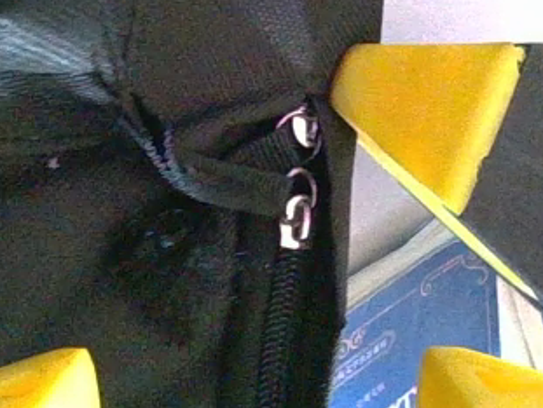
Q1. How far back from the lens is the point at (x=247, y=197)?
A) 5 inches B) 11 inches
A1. A

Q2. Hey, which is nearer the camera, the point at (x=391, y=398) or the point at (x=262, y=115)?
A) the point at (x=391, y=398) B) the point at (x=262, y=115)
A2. B

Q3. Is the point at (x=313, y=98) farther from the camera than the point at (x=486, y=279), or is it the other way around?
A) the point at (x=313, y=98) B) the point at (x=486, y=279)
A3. B

